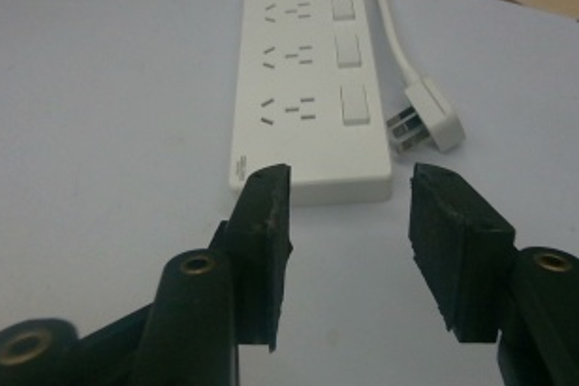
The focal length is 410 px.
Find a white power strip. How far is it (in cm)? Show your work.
Location: (309, 123)
Opposite edges: (239, 76), (376, 76)
Apparent size = 376 − 239 = 137 px
Real size ≈ 8.4 cm
Depth = focal length × real size / apparent size = 410 × 8.4 / 137 = 25.1 cm
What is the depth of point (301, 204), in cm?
22.5
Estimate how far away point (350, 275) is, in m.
0.20
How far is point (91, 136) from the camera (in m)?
0.27
